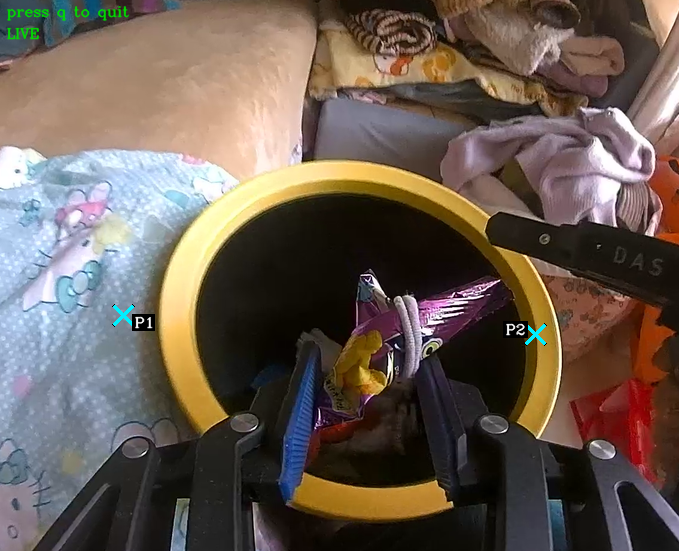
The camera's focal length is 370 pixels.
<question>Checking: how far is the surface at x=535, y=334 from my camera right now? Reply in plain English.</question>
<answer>It's roughly 9.0 inches from the lens.</answer>
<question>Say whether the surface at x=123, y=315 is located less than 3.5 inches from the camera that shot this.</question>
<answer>No</answer>
